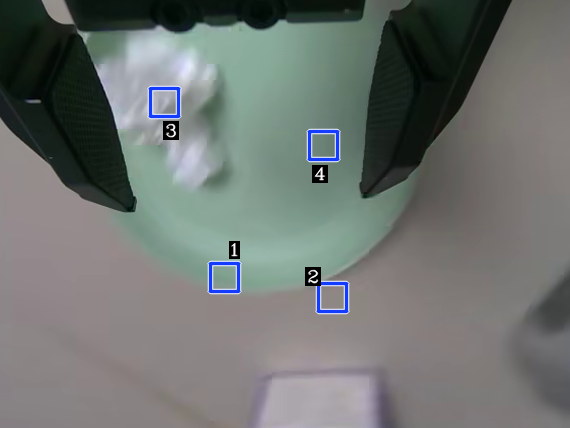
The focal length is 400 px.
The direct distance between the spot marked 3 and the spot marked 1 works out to 11.8 centimeters.
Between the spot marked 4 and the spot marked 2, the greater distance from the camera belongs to the spot marked 2.
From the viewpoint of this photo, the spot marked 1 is 26.8 centimeters away.
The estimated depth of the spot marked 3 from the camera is 23.4 centimeters.
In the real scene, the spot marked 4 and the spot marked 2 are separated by 12.2 centimeters, point to point.
